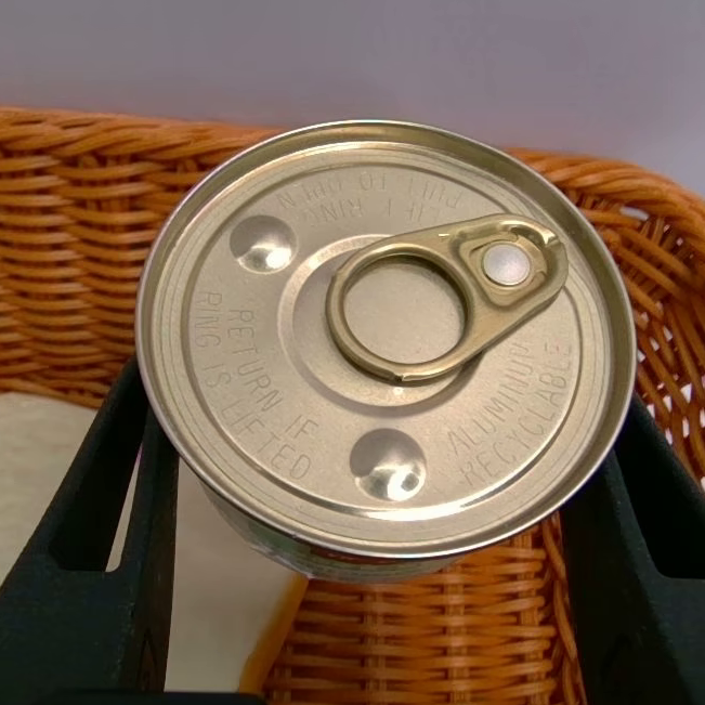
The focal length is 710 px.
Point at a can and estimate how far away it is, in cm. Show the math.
Location: (384, 317)
Edge pixels: (259, 144), (511, 534)
Size in pixels = √((511 − 259)² + (534 − 144)²) = 464 px
Real size ≈ 6.6 cm
Depth = focal length × real size / size in pixels = 710 × 6.6 / 464 = 10.1 cm
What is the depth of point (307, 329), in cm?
9.6
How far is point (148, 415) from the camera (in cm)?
10.5
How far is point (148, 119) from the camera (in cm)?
18.2
